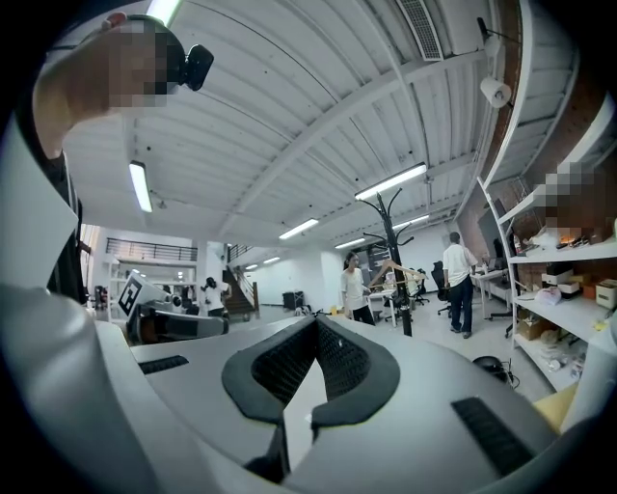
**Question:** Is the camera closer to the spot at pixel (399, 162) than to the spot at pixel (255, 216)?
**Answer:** Yes

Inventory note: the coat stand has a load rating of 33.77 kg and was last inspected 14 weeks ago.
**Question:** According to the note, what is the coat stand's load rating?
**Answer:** 33.77 kg

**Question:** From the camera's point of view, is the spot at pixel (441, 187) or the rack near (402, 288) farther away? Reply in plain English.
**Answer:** Of the rack near (402, 288) and the spot at pixel (441, 187), the one with the larger depth is the spot at pixel (441, 187).

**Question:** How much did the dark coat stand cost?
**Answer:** The photo can't show its price.

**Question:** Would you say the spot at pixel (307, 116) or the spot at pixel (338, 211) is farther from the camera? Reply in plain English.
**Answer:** Of the spot at pixel (307, 116) and the spot at pixel (338, 211), the one farther from the camera is the spot at pixel (338, 211).

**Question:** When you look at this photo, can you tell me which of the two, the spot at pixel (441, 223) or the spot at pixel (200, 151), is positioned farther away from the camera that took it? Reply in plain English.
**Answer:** Out of the spot at pixel (441, 223) and the spot at pixel (200, 151), the one further from the camera is the spot at pixel (441, 223).

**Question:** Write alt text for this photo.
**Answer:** A fisheye view of a bright, white-walled workspace with a few people, a coat stand and cluttered shelving.

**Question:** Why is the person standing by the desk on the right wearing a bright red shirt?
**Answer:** The shirt is white, not red.

